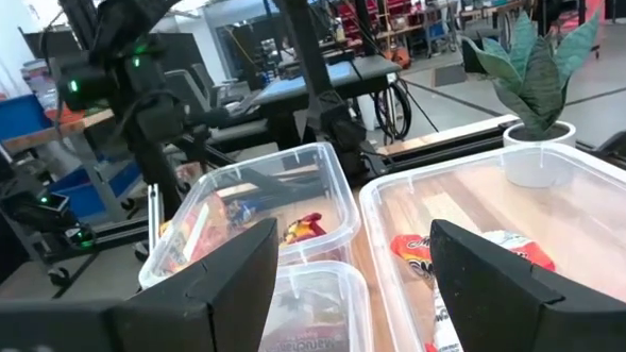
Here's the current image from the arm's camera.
Seen from the camera, the spot at <581, 42> lies at a depth of 445mm.
In this image, the depth of the spot at <588, 318> is roughly 50mm.
Measured point to point, the spot at <97, 204> and the spot at <449, 143> are 2353mm apart.
Of the spot at <477, 348> and the spot at <97, 204>, the camera is closer to the spot at <477, 348>.
The estimated depth of the spot at <449, 143> from the camera is 712mm.
Relative to the camera, the spot at <328, 290> sits at a depth of 245mm.
The camera is separated from the spot at <300, 122> by 1083mm.
